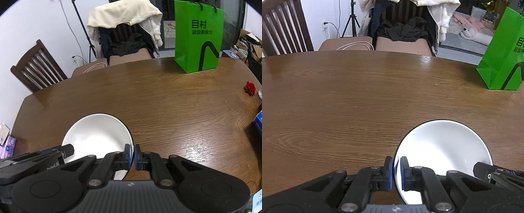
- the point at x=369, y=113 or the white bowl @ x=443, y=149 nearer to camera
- the white bowl @ x=443, y=149
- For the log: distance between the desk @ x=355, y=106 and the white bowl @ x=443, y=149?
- approximately 0.252 m
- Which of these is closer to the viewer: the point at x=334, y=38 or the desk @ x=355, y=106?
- the desk @ x=355, y=106
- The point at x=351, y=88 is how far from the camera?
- approximately 0.418 m
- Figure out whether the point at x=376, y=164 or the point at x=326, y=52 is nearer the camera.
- the point at x=376, y=164
